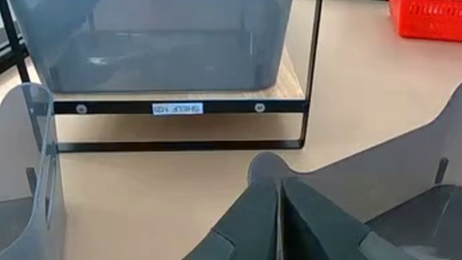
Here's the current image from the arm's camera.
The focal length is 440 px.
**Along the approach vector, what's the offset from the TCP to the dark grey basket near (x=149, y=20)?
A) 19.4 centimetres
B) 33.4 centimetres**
A)

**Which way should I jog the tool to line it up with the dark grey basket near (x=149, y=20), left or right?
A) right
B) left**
B)

